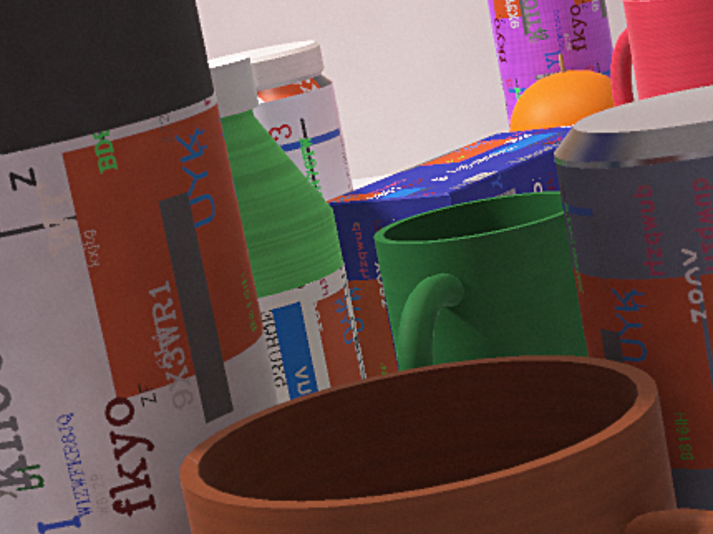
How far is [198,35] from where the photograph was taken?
0.36m

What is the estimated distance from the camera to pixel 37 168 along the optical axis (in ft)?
1.09

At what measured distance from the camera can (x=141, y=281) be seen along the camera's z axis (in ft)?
1.12

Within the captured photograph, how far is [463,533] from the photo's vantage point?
283 millimetres

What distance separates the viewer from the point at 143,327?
0.34m

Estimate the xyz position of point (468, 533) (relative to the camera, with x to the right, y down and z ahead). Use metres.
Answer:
(0.016, 0.038, 0.283)

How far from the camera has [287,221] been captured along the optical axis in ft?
1.68

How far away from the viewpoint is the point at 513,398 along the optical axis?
35.1cm

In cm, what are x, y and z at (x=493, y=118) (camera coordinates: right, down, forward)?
(8.6, -9.4, 128.1)

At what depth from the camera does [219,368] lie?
0.35m

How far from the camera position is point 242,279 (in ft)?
1.20
